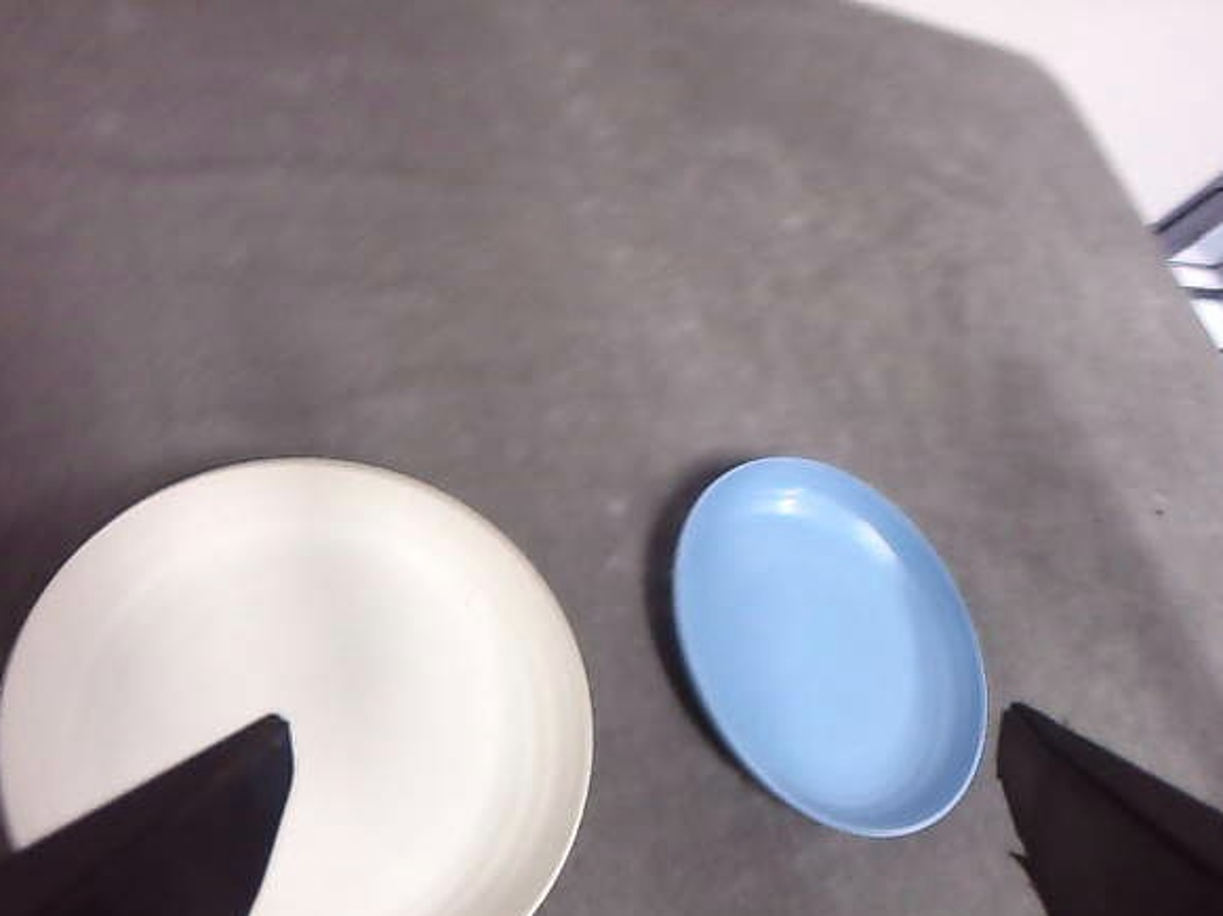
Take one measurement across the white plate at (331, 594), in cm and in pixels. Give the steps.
Actual span ≈ 20.2 cm
Edges: (86, 546), (531, 912)
Apparent span = sqrt((531 - 86)^2 + (912 - 546)^2) = 576 px
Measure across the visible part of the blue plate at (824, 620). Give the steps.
Actual span ≈ 19.9 cm
Edges: (740, 466), (921, 827)
Apparent span = sqrt((921 - 740)^2 + (827 - 466)^2) = 404 px
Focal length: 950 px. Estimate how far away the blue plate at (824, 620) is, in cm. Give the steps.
Distance = focal length * actual span / apparent span = 950 * 19.9 / 404 = 46.8 cm
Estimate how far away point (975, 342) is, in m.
0.740
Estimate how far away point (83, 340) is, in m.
0.383
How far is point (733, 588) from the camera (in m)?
0.492
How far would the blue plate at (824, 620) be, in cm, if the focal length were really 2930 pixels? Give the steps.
Distance = focal length * actual span / apparent span = 2930 * 19.9 / 404 = 144.3 cm
